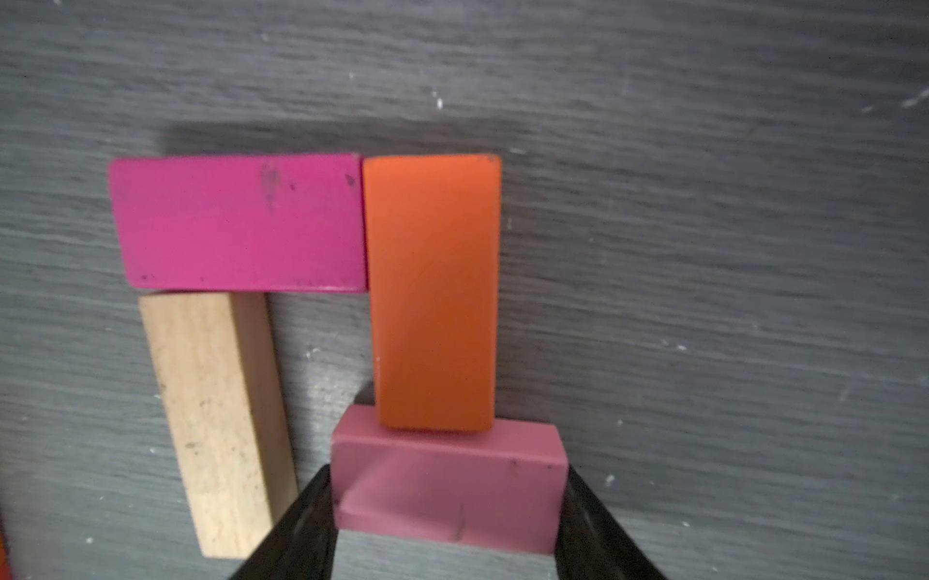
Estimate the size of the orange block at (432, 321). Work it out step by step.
Real size ≈ 5.8 cm
Endpoints: (432, 156), (432, 429)
Size in the image = 429 - 156 = 273 px
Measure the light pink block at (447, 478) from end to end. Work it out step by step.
Real size ≈ 5.9 cm
Endpoints: (331, 466), (564, 491)
Size in the image = √((564 - 331)² + (491 - 466)²) = 234 px
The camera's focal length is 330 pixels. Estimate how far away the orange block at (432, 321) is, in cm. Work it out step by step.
Depth = focal length × real size / size in the image = 330 × 5.8 / 273 = 7.0 cm
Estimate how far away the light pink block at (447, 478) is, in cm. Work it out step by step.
Depth = focal length × real size / size in the image = 330 × 5.9 / 234 = 8.3 cm
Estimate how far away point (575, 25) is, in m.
0.07
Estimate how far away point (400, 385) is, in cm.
7.7
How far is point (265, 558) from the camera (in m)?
0.06
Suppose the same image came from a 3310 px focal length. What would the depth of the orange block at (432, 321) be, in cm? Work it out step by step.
Depth = focal length × real size / size in the image = 3310 × 5.8 / 273 = 70.3 cm
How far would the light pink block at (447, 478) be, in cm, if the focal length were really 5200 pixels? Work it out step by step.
Depth = focal length × real size / size in the image = 5200 × 5.9 / 234 = 131.1 cm
